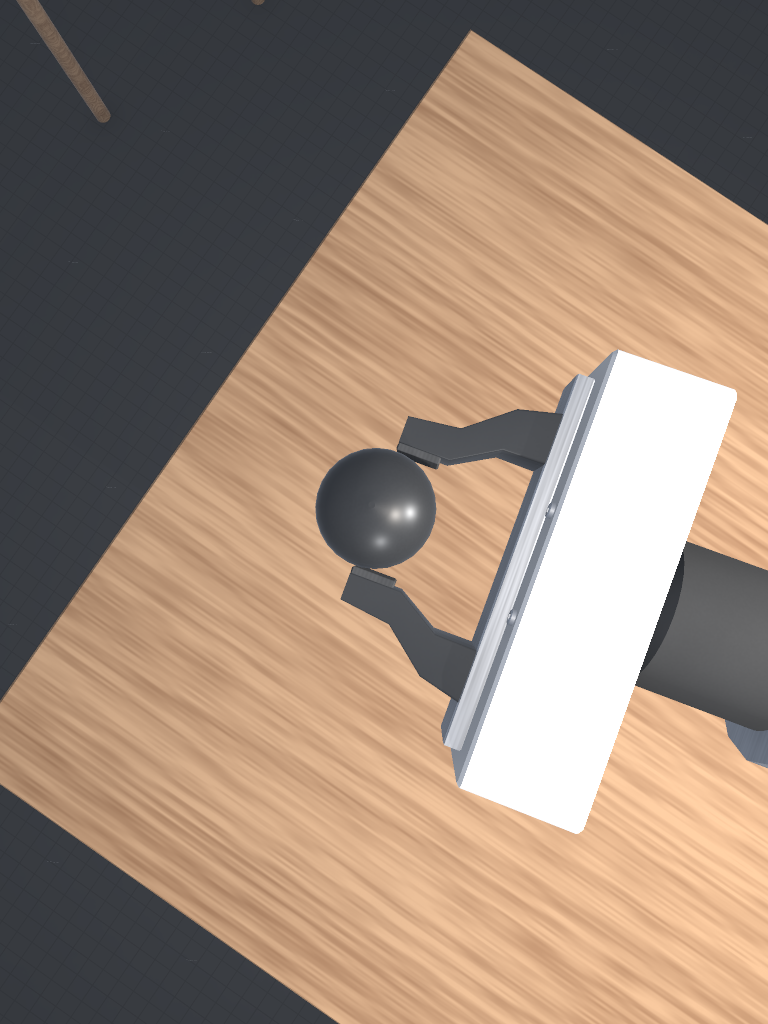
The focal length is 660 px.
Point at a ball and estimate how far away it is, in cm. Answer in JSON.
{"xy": [375, 508], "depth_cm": 19.8}
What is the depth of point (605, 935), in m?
0.495
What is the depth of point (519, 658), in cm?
19.0
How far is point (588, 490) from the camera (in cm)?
19.1
